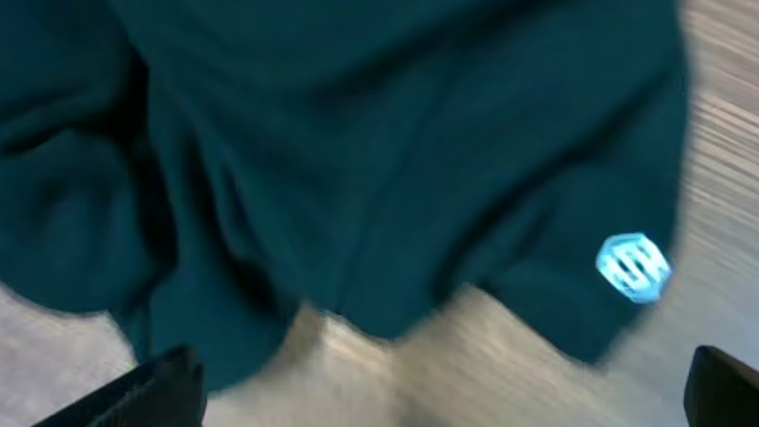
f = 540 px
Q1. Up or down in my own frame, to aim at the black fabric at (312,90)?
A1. Camera frame says up.

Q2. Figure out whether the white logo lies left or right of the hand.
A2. Going by the photo, right.

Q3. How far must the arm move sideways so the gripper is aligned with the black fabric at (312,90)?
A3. My estimate is 1.3 in left.

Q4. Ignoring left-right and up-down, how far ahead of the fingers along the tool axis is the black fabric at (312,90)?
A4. About 2.3 in.

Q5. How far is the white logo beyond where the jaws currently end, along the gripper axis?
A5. About 2.3 in.

